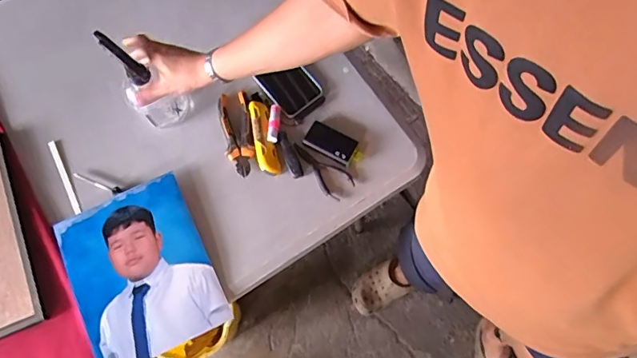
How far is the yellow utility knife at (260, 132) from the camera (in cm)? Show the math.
Edges: (254, 101), (272, 174)
Actual size parallel to the image plane ≈ 12.3 cm
Size in pixels = √((272 − 254)² + (174 − 101)²) = 75 px
Focal length ≈ 490 px
Depth = focal length × actual size ÷ size in pixels = 490 × 12.3 ÷ 75 = 80.4 cm
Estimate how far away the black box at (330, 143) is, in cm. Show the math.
Edges: (307, 131), (354, 155)
Actual size parallel to the image plane ≈ 8.5 cm
Size in pixels = √((354 − 307)² + (155 − 131)²) = 53 px
Depth = focal length × actual size ÷ size in pixels = 490 × 8.5 ÷ 53 = 78.6 cm
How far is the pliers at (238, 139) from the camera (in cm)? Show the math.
Edges: (233, 93), (243, 177)
Actual size parallel to the image plane ≈ 13.9 cm
Size in pixels = √((243 − 233)² + (177 − 93)²) = 85 px
Depth = focal length × actual size ÷ size in pixels = 490 × 13.9 ÷ 85 = 80.1 cm
